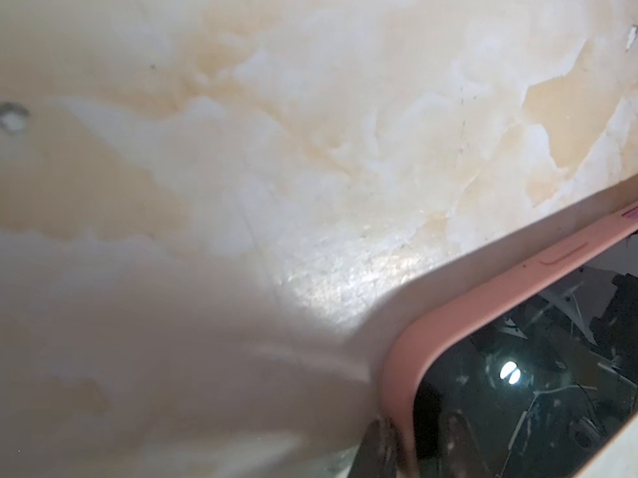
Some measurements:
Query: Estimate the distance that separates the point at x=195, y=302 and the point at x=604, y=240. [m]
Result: About 0.102 metres apart.
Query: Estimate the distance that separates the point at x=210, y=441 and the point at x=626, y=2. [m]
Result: About 0.144 metres apart.
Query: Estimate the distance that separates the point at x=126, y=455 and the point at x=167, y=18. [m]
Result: About 0.065 metres apart.
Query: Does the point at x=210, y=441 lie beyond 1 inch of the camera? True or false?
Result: true
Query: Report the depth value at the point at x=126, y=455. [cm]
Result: It's roughly 8.3 centimetres from the lens.
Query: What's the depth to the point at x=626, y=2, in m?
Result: About 0.104 metres.
